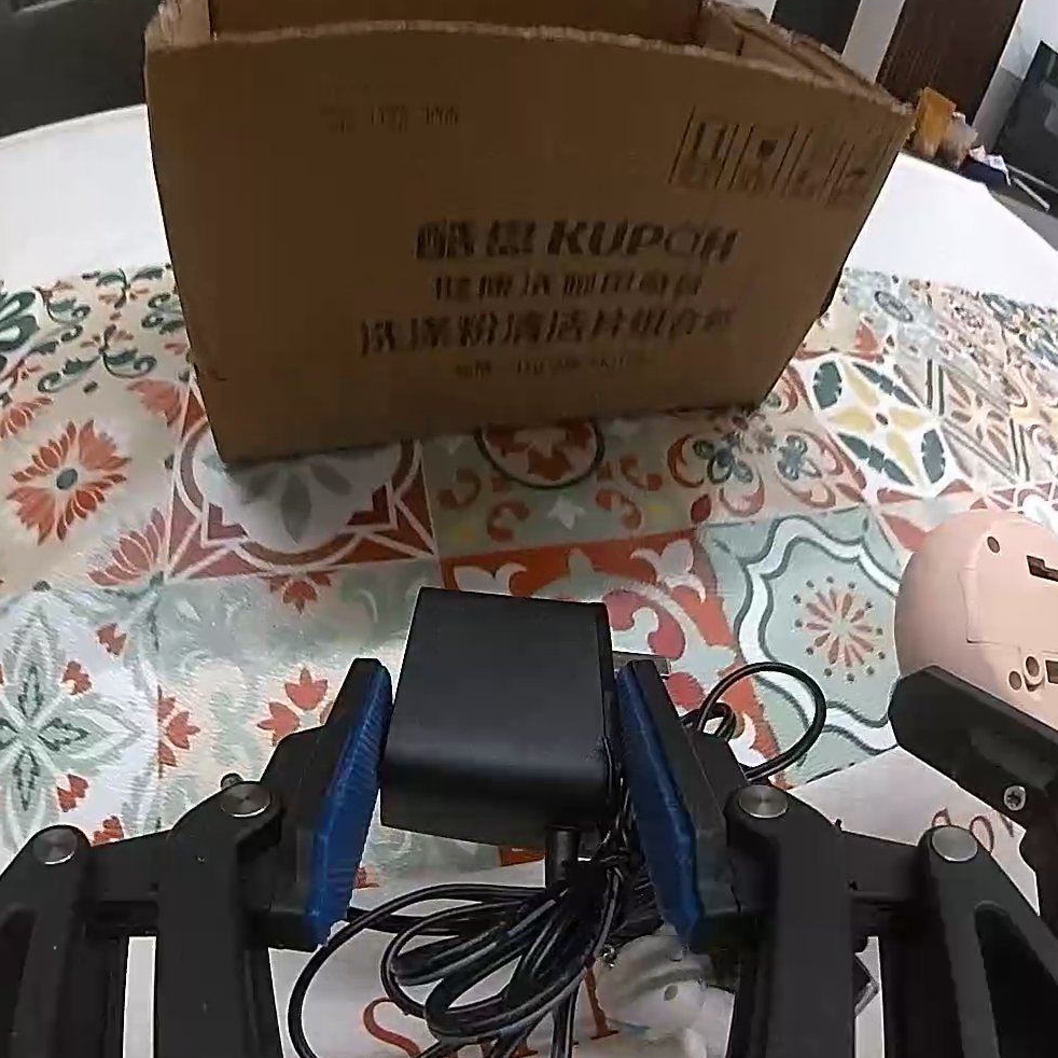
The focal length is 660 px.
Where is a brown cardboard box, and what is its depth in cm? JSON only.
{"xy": [458, 193], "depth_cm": 15.7}
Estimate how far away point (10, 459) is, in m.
0.21
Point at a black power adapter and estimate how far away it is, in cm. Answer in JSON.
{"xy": [495, 748], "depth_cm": 10.7}
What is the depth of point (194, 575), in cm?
19.7
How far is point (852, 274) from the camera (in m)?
0.38
